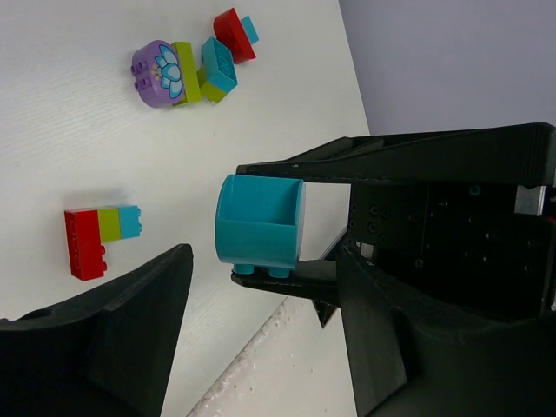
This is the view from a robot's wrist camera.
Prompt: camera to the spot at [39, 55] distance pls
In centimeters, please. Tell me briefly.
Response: Seen from the camera, the spot at [39, 55] lies at a depth of 29.4 centimeters.

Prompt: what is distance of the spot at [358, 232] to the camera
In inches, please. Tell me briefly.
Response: Looking through the camera, the spot at [358, 232] is about 7.7 inches away.

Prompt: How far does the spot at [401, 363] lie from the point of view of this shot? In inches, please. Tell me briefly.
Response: In this image, the depth of the spot at [401, 363] is roughly 2.8 inches.

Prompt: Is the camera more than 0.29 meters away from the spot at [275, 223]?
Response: No

